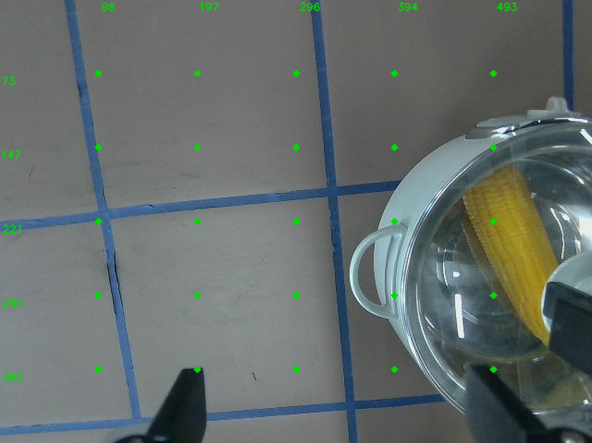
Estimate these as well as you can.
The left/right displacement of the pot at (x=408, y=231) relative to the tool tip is 7 cm to the right.
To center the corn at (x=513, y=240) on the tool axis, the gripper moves 16 cm to the right and 2 cm up.
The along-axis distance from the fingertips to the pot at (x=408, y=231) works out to 17 cm.
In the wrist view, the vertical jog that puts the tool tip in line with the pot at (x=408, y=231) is 3 cm up.
